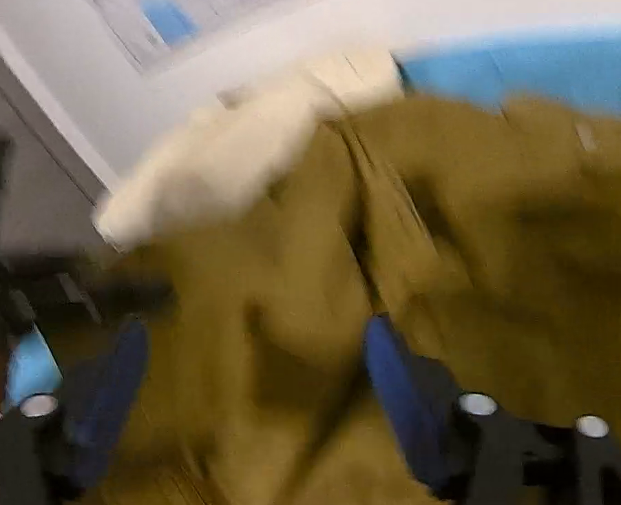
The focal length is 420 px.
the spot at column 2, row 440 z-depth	0.057 meters.
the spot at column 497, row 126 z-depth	0.254 meters.
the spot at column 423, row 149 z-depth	0.260 meters.
